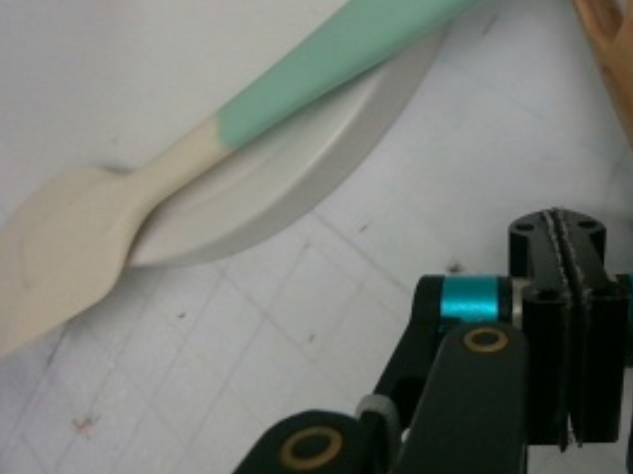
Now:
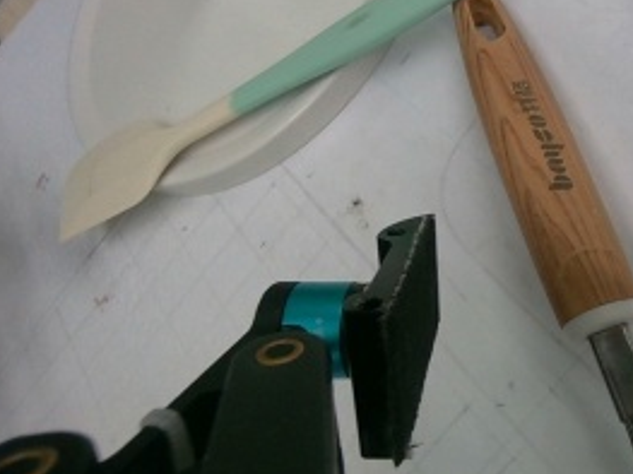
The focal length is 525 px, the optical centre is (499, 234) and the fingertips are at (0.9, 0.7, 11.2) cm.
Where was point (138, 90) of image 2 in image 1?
[62, 113]
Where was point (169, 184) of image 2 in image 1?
[148, 259]
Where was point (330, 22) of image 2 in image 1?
out of view
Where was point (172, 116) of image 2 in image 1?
[125, 155]
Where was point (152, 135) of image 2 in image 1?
[104, 190]
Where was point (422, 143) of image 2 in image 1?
[551, 166]
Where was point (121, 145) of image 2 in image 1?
[58, 207]
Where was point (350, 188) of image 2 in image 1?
[437, 247]
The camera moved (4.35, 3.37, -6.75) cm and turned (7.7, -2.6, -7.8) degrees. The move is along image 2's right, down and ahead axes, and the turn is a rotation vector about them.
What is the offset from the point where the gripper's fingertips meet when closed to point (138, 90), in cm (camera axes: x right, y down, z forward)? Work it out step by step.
In image 1: (62, 113)
Lens distortion: small
Corrected for the turn = (62, 113) rotated by (-7.7, 2.6, 7.8) degrees = (126, 136)
Shift in y = 136 − 90 = 46 px
Pixels from centre = 136 − 234 = -98 px
Depth = (focal length × move down − pixels from centre × move ahead) ÷ shift = (525 × 3.37 − (-98) × (-6.75)) ÷ 46 = (1769.25 − 661.5) ÷ 46 = 1107.75 ÷ 46 = 24.1 cm
Right of the camera ≈ -16.7 cm
Down from the camera ≈ -6.7 cm
Offset = (right, down, depth) − fingertips = (-16.7, -6.7, 24.1) − (0.9, 0.7, 11.2) = (-17.6, -7.4, 12.9) cm
If I closed now, would that point be between the fingertips? no
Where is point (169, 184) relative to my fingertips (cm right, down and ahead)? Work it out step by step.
In image 1: (148, 259)
Lens distortion: small
Corrected for the turn = (148, 259) rotated by (-7.7, 2.6, 7.8) degrees = (174, 283)
Shift in y = 283 − 184 = 99 px
Pixels from centre = 283 − 234 = 49 px
Depth = (focal length × move down − pixels from centre × move ahead) ÷ shift = (525 × 3.37 − 49 × (-6.75)) ÷ 99 = (1769.25 − (-330.75)) ÷ 99 = 2100 ÷ 99 = 21.2 cm
Right of the camera = (x − centre x) × depth ÷ focal length = (169 − 499) × 21.2 ÷ 525 = -13.3 cm
Down from the camera = (y − centre y) × depth ÷ focal length = (184 − 234) × 21.2 ÷ 525 = -2.0 cm
Offset = (right, down, depth) − fingertips = (-13.3, -2.0, 21.2) − (0.9, 0.7, 11.2) = (-14.2, -2.7, 10.0) cm
If I closed now, would that point be between the fingertips? no
